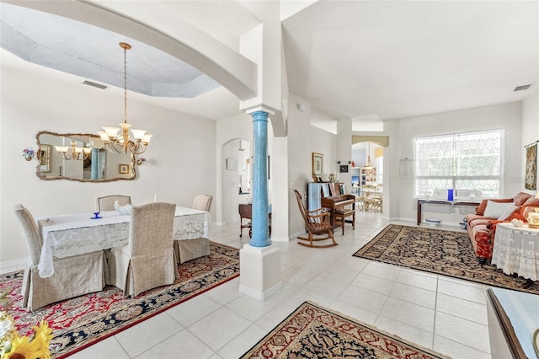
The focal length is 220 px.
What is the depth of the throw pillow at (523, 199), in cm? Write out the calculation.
Opposite edges: (515, 205), (528, 193)
True span ≈ 32.8 cm
Span in pixels = √((528 - 515)² + (205 - 193)²) = 18 px
Distance from the camera = focal length × true span / span in pixels = 220 × 32.8 / 18 = 400.9 cm
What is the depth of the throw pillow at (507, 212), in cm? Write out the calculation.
Opposite edges: (514, 205), (500, 220)
True span ≈ 37.0 cm
Span in pixels = √((514 - 500)² + (220 - 205)²) = 21 px
Distance from the camera = focal length × true span / span in pixels = 220 × 37.0 / 21 = 387.6 cm
